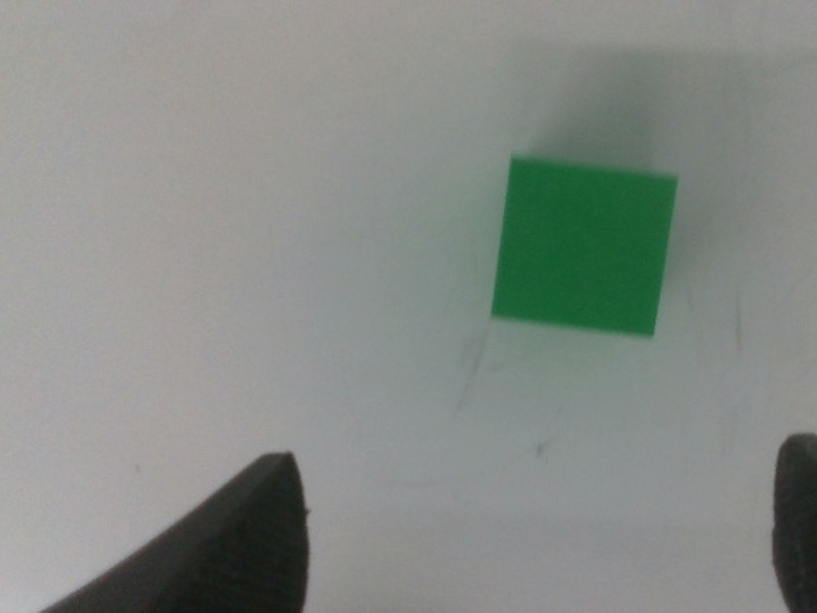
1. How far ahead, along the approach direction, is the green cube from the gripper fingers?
The along-axis distance from the fingertips to the green cube works out to 124 millimetres.
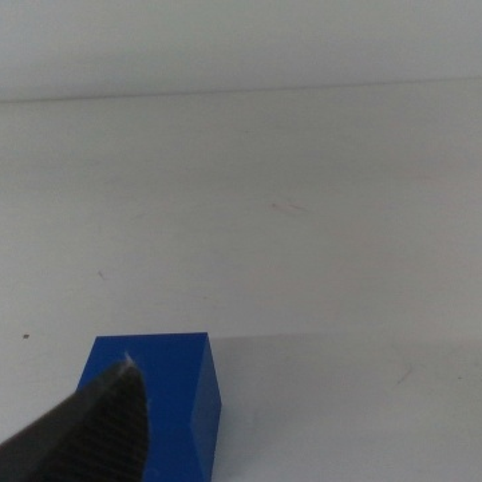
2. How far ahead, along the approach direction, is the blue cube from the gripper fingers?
The along-axis distance from the fingertips to the blue cube works out to 131 millimetres.
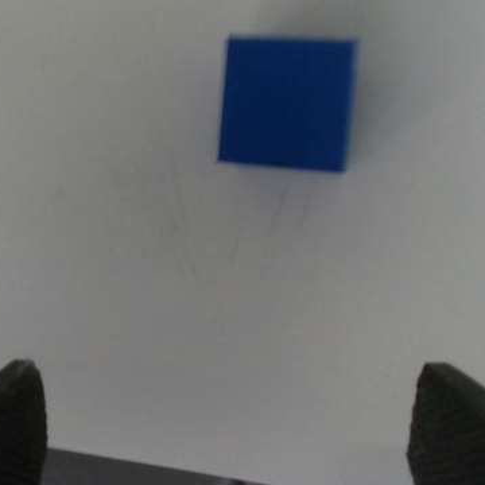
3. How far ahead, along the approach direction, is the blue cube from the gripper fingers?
The along-axis distance from the fingertips to the blue cube works out to 150 millimetres.
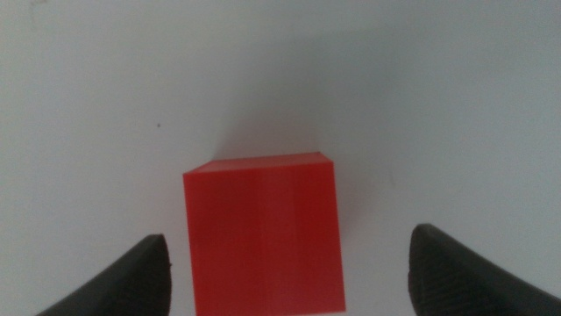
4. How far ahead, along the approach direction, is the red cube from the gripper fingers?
The along-axis distance from the fingertips to the red cube works out to 15 millimetres.
